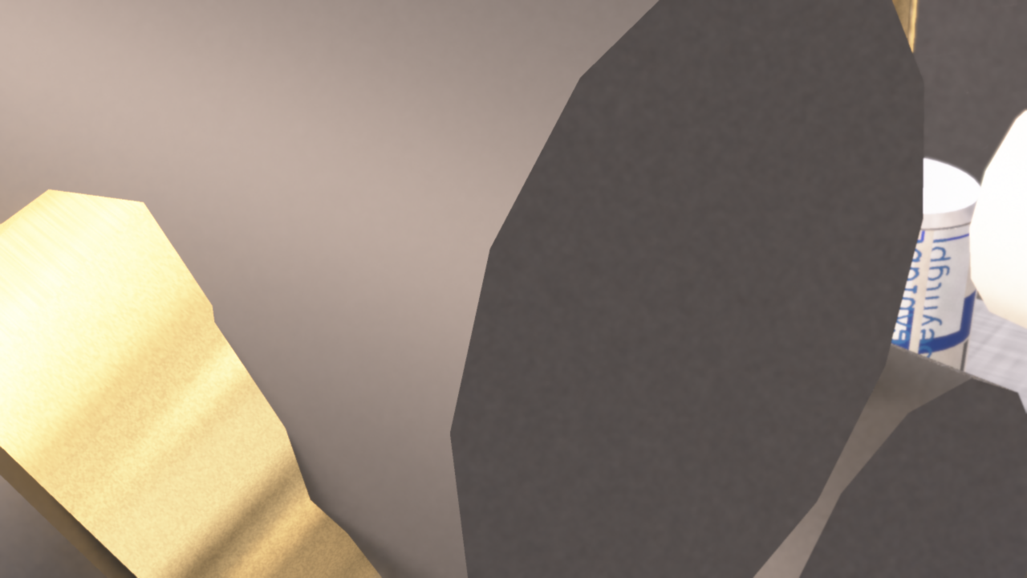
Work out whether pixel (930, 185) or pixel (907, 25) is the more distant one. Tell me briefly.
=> pixel (930, 185)
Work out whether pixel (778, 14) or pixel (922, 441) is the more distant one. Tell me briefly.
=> pixel (922, 441)
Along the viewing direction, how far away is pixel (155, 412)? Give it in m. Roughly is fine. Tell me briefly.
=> 0.34 meters from the camera.
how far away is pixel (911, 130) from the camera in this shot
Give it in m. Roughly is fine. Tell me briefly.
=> Roughly 0.38 meters from the viewpoint.
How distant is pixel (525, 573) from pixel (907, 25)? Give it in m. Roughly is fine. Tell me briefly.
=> Around 0.20 meters.
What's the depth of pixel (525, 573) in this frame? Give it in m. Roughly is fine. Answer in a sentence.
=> The camera is 0.34 meters from pixel (525, 573).
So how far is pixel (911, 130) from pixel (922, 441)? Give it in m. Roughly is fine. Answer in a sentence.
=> The distance is about 0.15 meters.
